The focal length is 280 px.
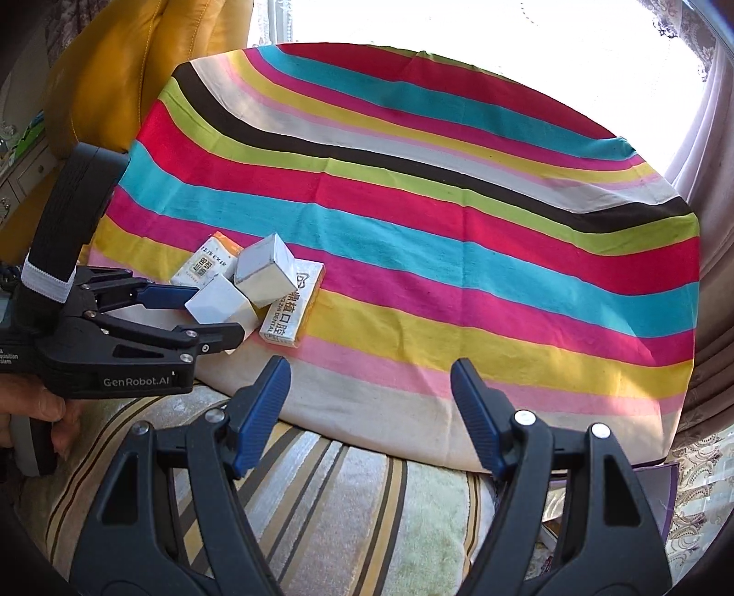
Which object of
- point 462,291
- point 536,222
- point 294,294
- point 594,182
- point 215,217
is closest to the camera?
point 294,294

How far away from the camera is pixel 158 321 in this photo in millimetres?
212

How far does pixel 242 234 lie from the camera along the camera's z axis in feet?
0.919

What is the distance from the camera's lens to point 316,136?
411mm

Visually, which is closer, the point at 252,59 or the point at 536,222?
the point at 536,222

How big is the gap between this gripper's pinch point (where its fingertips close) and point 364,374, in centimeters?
8.6

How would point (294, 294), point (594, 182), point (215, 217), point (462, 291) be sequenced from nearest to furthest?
point (294, 294) < point (462, 291) < point (215, 217) < point (594, 182)

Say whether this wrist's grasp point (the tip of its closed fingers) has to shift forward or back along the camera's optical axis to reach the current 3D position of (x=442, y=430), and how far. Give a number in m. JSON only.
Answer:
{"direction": "forward", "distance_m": 0.057}

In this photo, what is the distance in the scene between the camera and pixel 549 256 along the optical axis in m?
0.301

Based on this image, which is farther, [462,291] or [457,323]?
[462,291]

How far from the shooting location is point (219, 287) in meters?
0.193

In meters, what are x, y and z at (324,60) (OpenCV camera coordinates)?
(-0.099, -0.468, 0.445)

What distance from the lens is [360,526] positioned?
0.107 metres

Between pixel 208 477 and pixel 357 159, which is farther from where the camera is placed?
pixel 357 159

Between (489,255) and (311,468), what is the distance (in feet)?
0.866

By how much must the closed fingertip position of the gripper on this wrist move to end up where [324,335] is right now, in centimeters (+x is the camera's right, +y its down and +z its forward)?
(-3.9, 0.4, 9.5)

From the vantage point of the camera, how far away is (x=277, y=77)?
1.408 ft

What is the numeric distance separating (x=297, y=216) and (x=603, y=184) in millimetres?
511

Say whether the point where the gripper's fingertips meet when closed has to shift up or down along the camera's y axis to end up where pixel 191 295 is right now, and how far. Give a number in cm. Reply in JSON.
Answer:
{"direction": "up", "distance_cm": 2.9}

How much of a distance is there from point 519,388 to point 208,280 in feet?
0.922

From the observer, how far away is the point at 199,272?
0.214 m

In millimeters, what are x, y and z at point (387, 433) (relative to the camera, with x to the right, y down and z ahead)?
(11, 106, 183)

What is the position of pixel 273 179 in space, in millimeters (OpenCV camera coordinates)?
(-129, -139, 338)

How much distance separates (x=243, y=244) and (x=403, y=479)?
0.849 ft

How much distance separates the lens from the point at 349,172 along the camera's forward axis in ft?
1.167

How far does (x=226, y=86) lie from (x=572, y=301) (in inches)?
23.95

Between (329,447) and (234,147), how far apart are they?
1.395 feet
